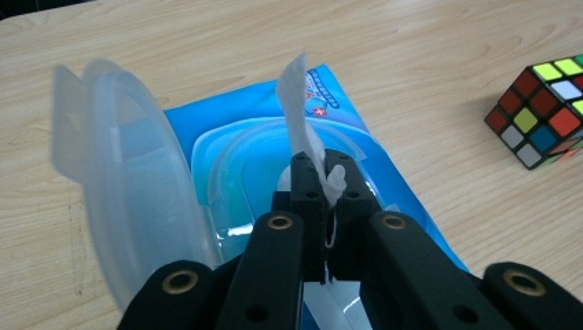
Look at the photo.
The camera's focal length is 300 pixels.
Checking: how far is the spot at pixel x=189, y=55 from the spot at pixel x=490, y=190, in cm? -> roughly 30 cm
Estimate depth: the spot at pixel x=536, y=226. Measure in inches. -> roughly 8 in
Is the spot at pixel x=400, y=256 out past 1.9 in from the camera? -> yes
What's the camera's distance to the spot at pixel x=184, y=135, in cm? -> roughly 17 cm
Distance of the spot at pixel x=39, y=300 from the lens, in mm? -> roughly 182 mm
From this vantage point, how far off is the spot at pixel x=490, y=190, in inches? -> roughly 9 in
